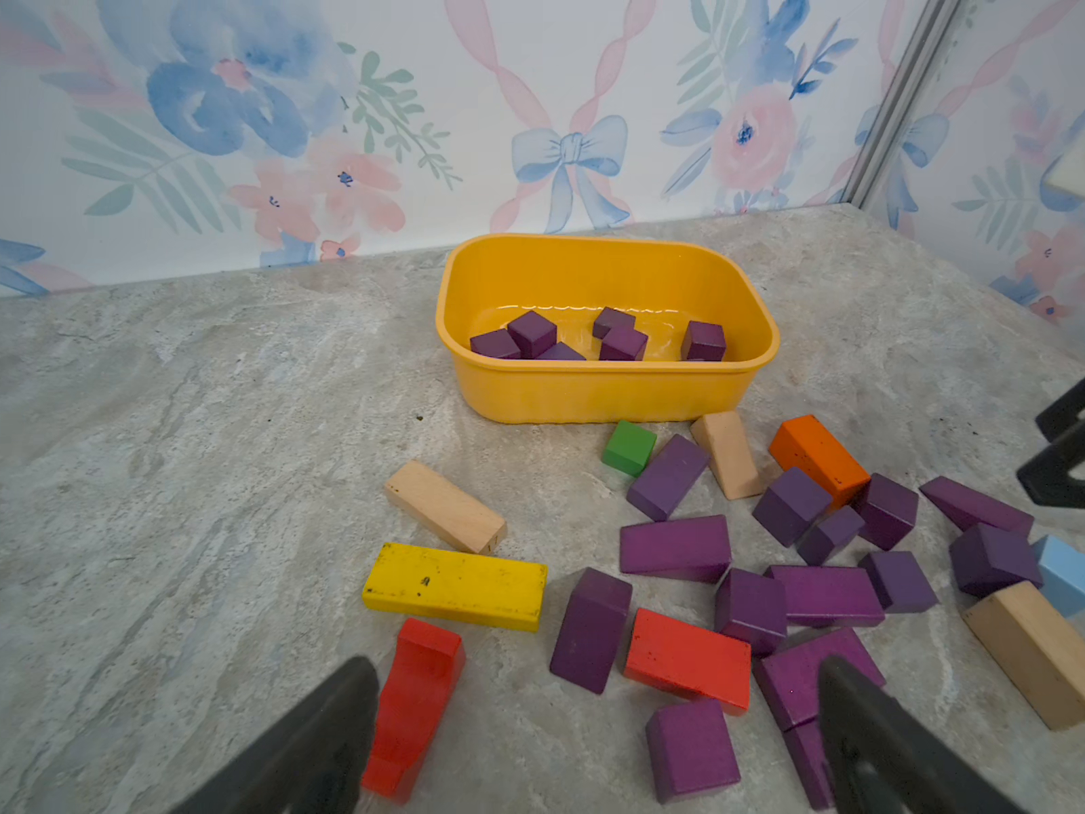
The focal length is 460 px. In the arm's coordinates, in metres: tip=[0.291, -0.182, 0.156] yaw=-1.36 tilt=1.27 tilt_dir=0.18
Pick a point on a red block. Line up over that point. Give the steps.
Red block: at (416, 690)
Where the gripper would land: (566, 798)
Gap right in the image ≈ -0.069 m
Gap up in the image ≈ 0.032 m
Image right, in the arm's axes = (cos(yaw), sin(yaw)) = (cos(-1.36), sin(-1.36)) = (0.209, -0.978)
Image up, in the arm's axes = (-sin(yaw), cos(yaw)) = (0.978, 0.209)
Move = gap right × image right + gap up × image up = -0.069 × (0.209, -0.978) + 0.032 × (0.978, 0.209) = (0.017, 0.074) m
Goal = tip + move = (0.291, -0.182) + (0.017, 0.074) = (0.308, -0.108) m
Length of the move = √(0.017² + 0.074²) = 0.076 m
Lined up before moving (within 0.02 m)? 0.076 ≥ 0.02, so no
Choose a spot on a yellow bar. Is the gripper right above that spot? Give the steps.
Yellow bar: at (439, 583)
Where the gripper would land: (566, 798)
Gap right in the image ≈ -0.070 m
Gap up in the image ≈ 0.079 m
Image right, in the arm's axes = (cos(yaw), sin(yaw)) = (cos(-1.36), sin(-1.36)) = (0.209, -0.978)
Image up, in the arm's axes = (-sin(yaw), cos(yaw)) = (0.978, 0.209)
Move = gap right × image right + gap up × image up = -0.070 × (0.209, -0.978) + 0.079 × (0.978, 0.209) = (0.063, 0.085) m
Goal = tip + move = (0.291, -0.182) + (0.063, 0.085) = (0.354, -0.097) m
Length of the move = √(0.063² + 0.085²) = 0.106 m
Lined up (within 0.02 m)? 0.106 ≥ 0.02, so no
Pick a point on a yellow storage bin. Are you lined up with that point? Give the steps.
Yellow storage bin: at (510, 275)
Where the gripper would land: (566, 798)
Gap right in the image ≈ -0.069 m
Gap up in the image ≈ 0.333 m
Image right, in the arm's axes = (cos(yaw), sin(yaw)) = (cos(-1.36), sin(-1.36)) = (0.209, -0.978)
Image up, in the arm's axes = (-sin(yaw), cos(yaw)) = (0.978, 0.209)
Move = gap right × image right + gap up × image up = -0.069 × (0.209, -0.978) + 0.333 × (0.978, 0.209) = (0.311, 0.137) m
Goal = tip + move = (0.291, -0.182) + (0.311, 0.137) = (0.602, -0.045) m
Length of the move = √(0.311² + 0.137²) = 0.340 m
Lined up (within 0.02 m)? 0.340 ≥ 0.02, so no
